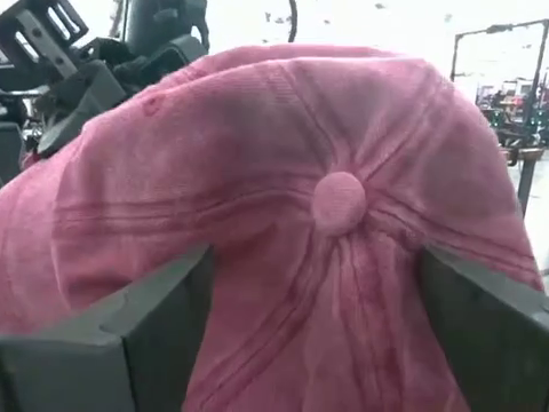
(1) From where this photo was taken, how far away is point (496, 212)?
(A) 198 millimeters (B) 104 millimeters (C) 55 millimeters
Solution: B
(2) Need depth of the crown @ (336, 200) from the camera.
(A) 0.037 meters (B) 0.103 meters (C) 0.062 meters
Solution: B
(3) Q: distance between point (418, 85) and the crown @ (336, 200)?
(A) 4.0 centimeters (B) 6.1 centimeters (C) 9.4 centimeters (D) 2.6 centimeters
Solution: A
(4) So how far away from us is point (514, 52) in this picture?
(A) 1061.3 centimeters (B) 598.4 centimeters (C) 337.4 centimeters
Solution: C
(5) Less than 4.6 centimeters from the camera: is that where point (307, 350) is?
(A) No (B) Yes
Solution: A
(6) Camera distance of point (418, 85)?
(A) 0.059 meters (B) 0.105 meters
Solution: B
